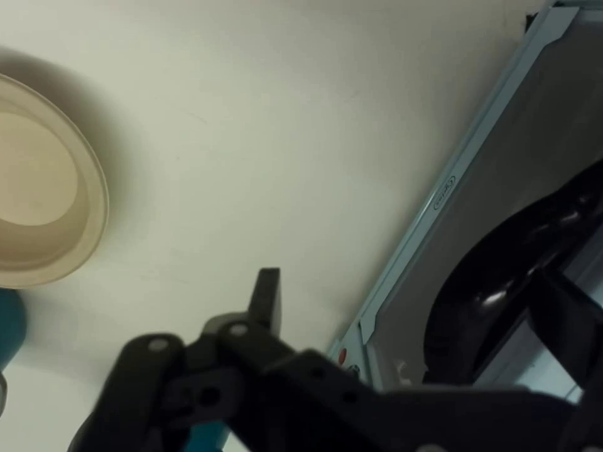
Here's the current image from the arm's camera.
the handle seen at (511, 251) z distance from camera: 16.3 centimeters
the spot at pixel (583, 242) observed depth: 15.8 centimeters
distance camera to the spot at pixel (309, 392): 8.7 centimeters
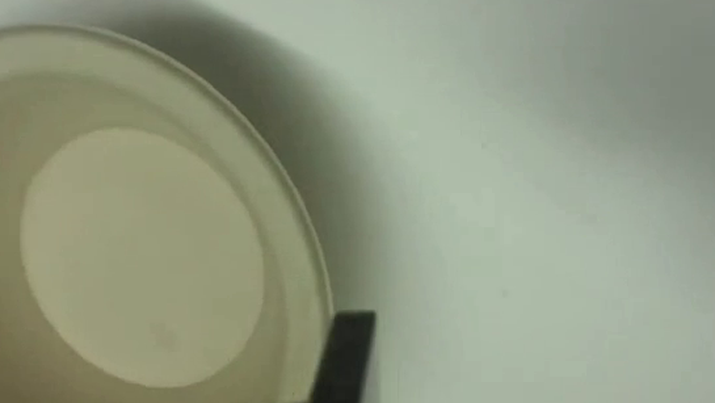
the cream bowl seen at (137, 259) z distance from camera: 32.2 centimeters
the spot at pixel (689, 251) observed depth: 26.6 centimeters
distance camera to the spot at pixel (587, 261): 27.7 centimeters
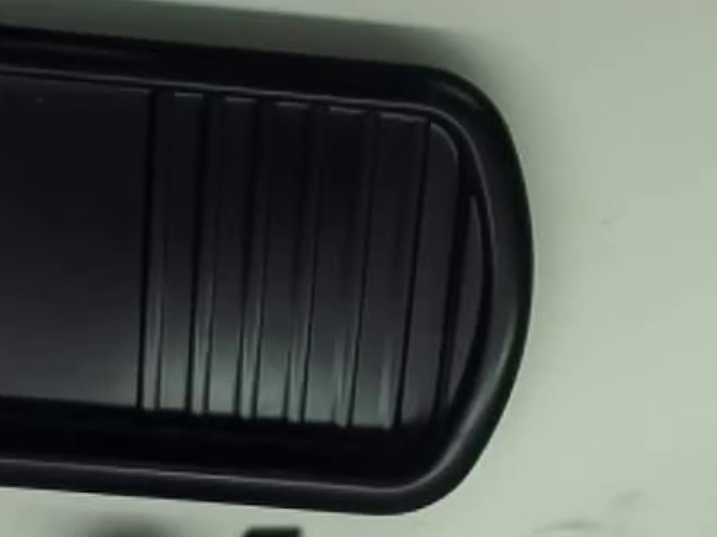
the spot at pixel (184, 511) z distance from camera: 48.0 centimeters
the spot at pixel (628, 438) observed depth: 47.7 centimeters
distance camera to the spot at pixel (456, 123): 44.0 centimeters
